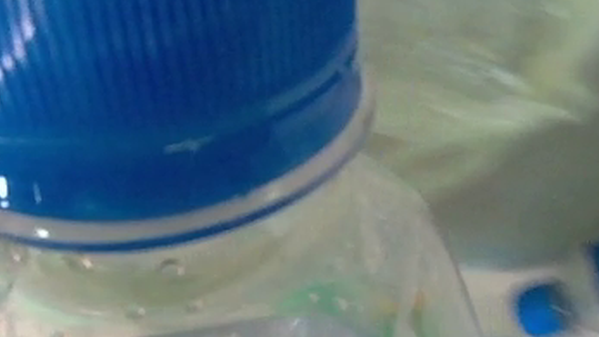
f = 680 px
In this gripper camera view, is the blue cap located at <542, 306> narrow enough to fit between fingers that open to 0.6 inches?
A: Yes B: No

B

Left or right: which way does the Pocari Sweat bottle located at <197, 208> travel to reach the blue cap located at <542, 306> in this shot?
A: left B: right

B

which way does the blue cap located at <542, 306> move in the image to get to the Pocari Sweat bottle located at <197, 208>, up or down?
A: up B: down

A

